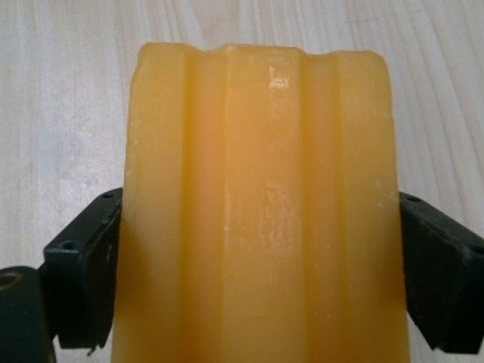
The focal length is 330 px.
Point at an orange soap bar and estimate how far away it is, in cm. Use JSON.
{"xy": [260, 260], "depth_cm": 7.3}
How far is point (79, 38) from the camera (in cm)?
18.3
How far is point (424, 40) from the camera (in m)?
0.185
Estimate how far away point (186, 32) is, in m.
0.184
